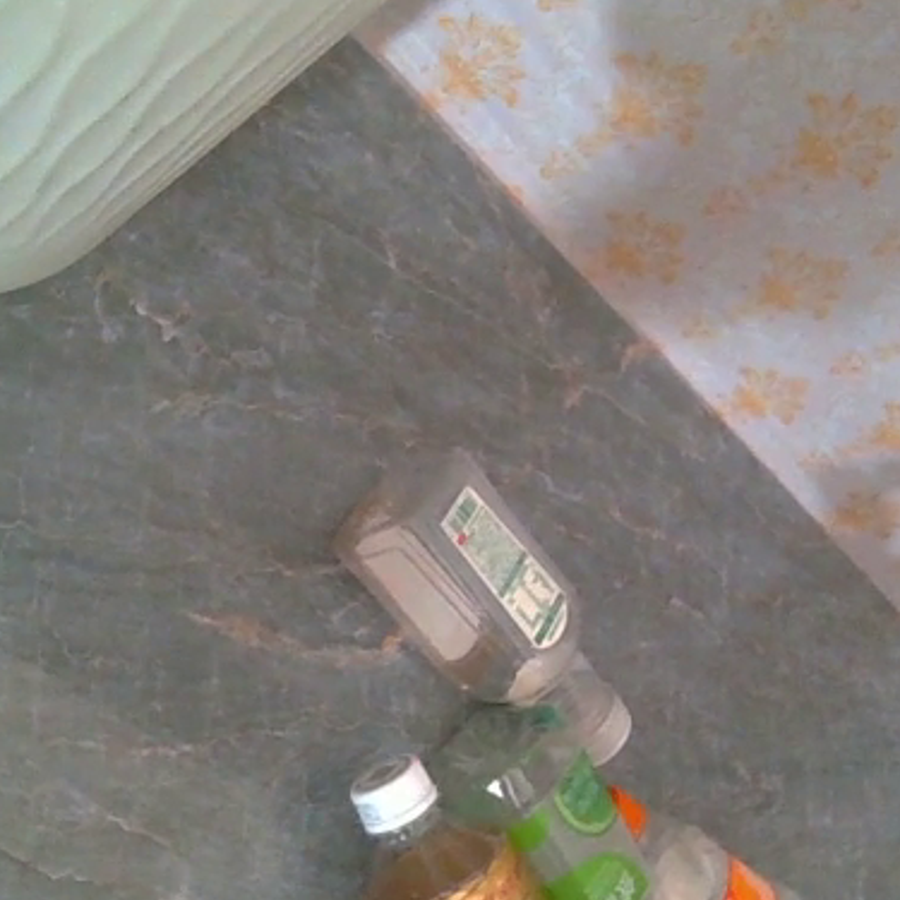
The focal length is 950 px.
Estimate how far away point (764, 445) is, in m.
0.665
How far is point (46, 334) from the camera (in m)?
0.346
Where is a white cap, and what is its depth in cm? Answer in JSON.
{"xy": [394, 793], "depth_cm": 35.1}
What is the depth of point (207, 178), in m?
0.407
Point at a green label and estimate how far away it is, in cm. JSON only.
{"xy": [586, 805], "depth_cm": 39.9}
